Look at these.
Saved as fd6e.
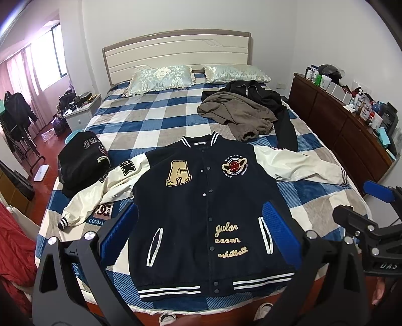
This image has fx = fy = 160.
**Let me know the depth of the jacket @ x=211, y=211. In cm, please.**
50.5 cm

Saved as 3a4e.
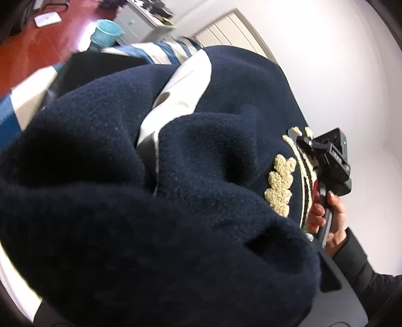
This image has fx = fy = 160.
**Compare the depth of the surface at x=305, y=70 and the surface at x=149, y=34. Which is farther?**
the surface at x=305, y=70

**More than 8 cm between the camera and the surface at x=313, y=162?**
yes

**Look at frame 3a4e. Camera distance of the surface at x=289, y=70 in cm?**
109.9 cm

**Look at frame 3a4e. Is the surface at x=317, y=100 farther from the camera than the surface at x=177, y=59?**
yes

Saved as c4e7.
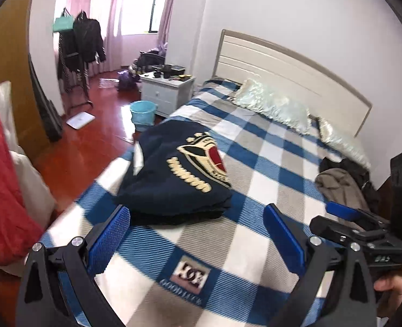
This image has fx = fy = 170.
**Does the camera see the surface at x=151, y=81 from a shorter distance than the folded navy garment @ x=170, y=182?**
no

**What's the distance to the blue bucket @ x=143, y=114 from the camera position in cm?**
141.8 cm

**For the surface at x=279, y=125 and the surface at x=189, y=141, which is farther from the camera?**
the surface at x=279, y=125

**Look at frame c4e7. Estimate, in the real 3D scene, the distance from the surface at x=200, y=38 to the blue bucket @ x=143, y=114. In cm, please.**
98.8 cm

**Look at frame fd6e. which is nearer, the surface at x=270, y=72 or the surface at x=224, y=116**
the surface at x=224, y=116

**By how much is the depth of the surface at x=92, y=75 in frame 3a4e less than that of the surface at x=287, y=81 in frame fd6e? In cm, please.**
162.1 cm

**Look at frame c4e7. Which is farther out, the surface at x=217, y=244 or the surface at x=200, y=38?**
the surface at x=200, y=38

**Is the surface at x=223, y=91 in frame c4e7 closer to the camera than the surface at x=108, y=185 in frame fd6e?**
no

